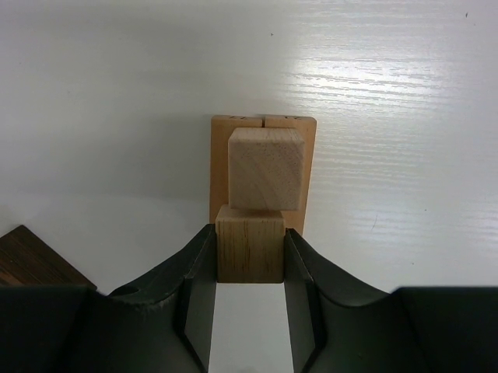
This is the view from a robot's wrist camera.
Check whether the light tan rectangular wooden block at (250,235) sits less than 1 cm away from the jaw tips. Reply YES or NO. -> NO
